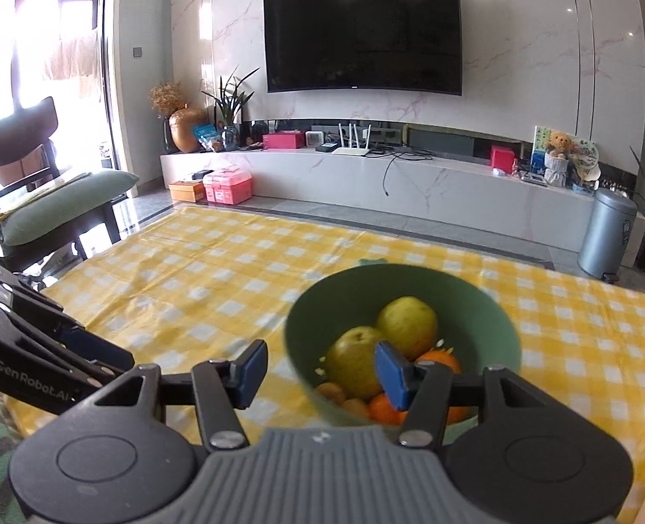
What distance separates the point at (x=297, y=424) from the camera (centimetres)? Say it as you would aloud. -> Twenty-six centimetres
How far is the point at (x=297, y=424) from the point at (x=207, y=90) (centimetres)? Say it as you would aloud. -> Two hundred fifty-seven centimetres
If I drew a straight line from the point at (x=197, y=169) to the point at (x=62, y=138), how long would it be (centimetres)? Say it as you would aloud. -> One hundred sixty-one centimetres
